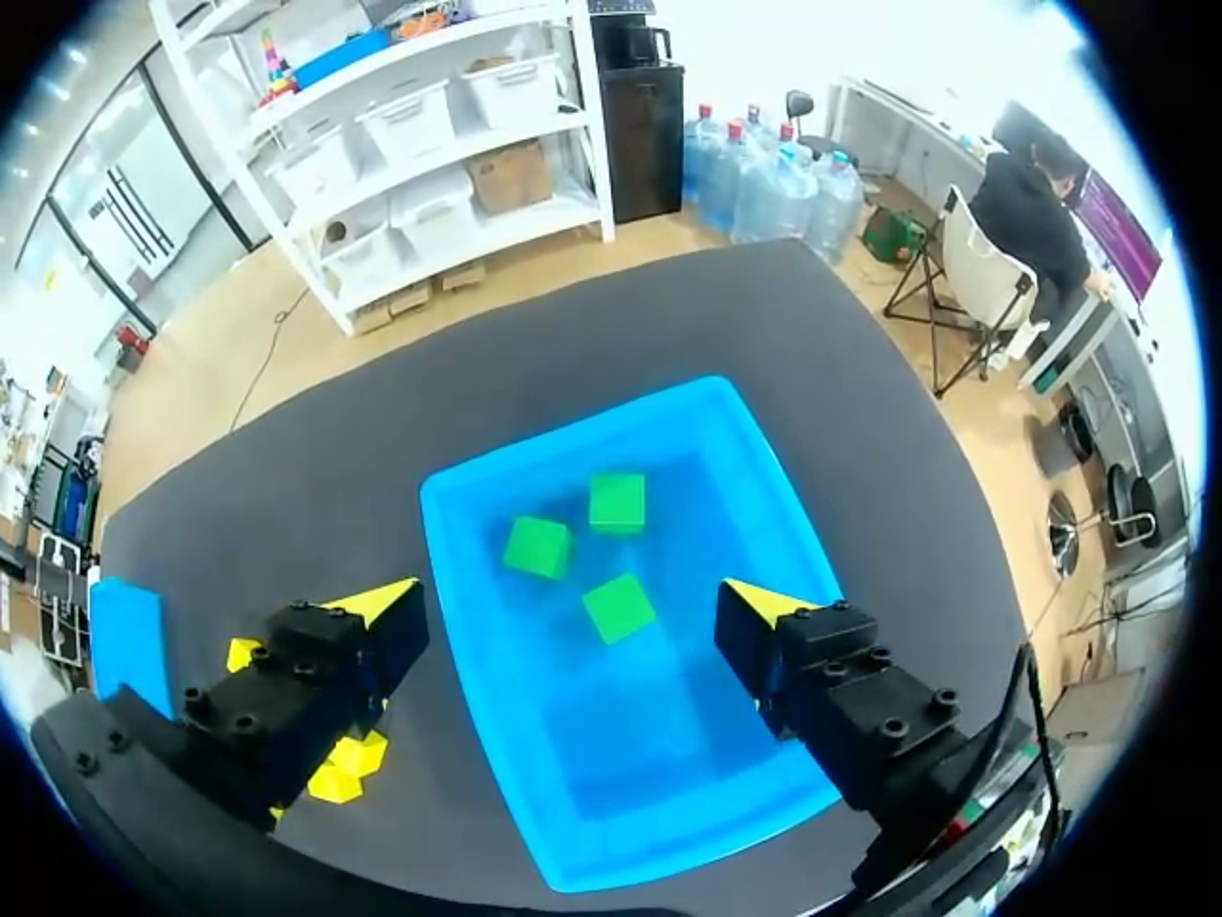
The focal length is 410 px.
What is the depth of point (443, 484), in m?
0.189
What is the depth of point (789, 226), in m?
1.121
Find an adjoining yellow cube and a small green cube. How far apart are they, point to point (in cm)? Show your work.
Adjoining yellow cube: pixel (354, 755), depth ≈ 16.3 cm
Small green cube: pixel (541, 543), depth ≈ 21.4 cm
Difference in the image plane ≈ 18.5 cm
Depth difference = 21.4 - 16.3 = 5.1 cm
Total distance = sqrt(difference in the image plane^2 + depth difference^2) = sqrt(18.5^2 + 5.1^2) = 19.2 cm
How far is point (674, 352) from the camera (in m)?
0.300
